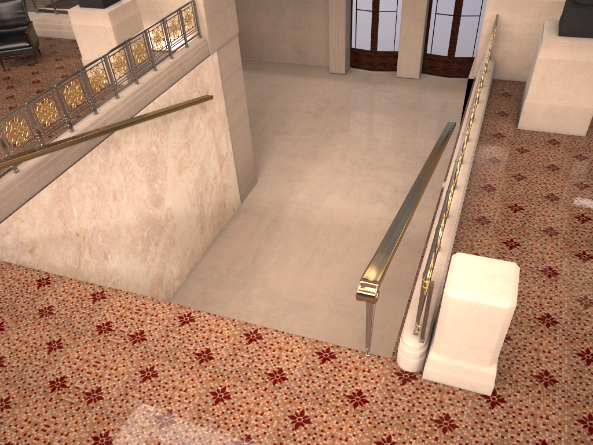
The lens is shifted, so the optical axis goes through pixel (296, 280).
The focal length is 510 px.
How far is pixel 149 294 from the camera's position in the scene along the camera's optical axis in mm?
7721

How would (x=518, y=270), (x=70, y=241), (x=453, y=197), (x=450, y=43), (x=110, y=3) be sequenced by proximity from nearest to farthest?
(x=518, y=270)
(x=453, y=197)
(x=70, y=241)
(x=110, y=3)
(x=450, y=43)

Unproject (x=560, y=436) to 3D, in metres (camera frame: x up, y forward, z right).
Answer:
(-0.93, 3.08, 1.59)

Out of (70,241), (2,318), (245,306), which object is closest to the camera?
(2,318)

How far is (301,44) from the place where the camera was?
14875mm

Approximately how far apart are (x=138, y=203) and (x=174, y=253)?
132 cm

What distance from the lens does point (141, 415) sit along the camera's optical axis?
132 inches

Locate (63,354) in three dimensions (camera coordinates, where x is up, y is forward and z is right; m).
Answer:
(-0.54, 3.76, -1.71)

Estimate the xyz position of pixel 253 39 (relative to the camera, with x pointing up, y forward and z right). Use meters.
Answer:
(7.23, 15.28, -1.27)

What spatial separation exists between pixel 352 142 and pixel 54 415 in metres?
9.69

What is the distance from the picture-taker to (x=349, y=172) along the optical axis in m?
10.8

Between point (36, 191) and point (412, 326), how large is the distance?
4198 mm

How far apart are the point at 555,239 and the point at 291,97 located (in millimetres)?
10573

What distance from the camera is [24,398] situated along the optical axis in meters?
3.50

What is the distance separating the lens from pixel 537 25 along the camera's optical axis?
619 cm

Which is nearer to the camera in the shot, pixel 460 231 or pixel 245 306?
pixel 460 231

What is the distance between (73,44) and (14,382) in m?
7.20

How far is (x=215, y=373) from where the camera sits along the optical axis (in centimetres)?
356

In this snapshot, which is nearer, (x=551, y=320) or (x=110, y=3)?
(x=551, y=320)

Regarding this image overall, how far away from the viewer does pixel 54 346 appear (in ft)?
12.5

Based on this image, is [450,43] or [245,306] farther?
[450,43]

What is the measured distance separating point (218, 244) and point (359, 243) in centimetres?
256

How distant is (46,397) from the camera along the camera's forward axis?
3.49 meters
